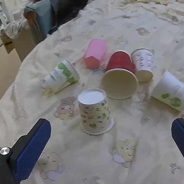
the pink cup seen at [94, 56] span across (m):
0.059
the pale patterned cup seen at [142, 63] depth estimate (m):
0.369
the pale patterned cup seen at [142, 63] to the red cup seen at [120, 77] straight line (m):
0.083
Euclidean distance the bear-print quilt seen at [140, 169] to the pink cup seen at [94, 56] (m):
0.327
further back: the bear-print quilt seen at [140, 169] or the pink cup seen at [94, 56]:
pink cup
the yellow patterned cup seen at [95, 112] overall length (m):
0.092
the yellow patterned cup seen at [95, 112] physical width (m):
0.054
